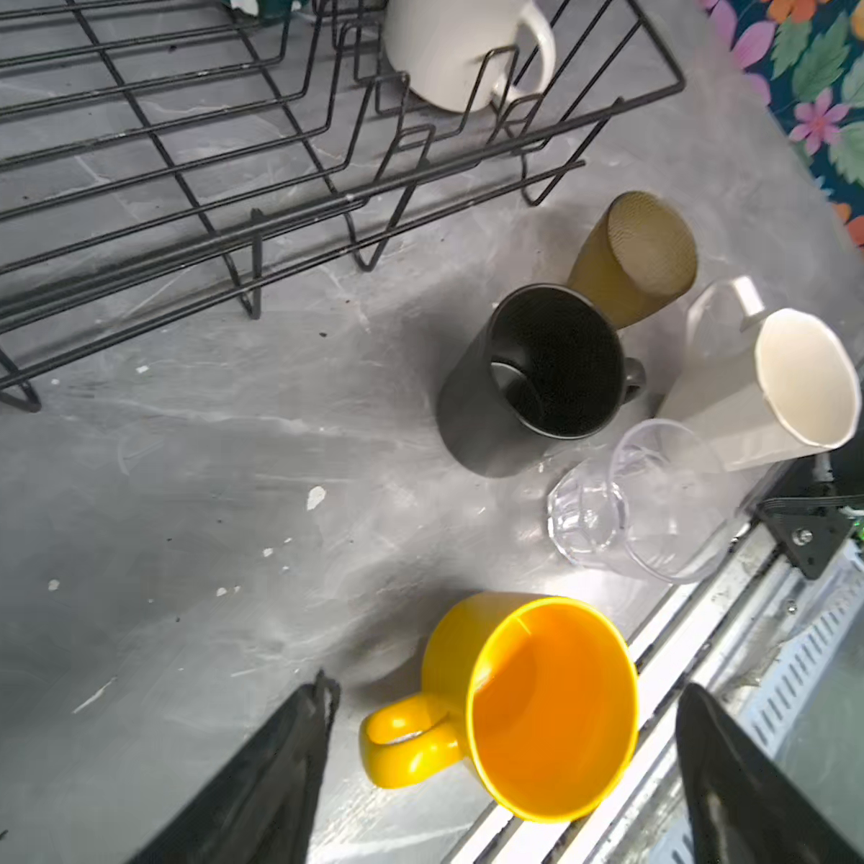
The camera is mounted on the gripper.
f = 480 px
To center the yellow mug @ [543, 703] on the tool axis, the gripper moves 25 mm right and 159 mm down.
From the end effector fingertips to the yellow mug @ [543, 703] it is 200 mm.
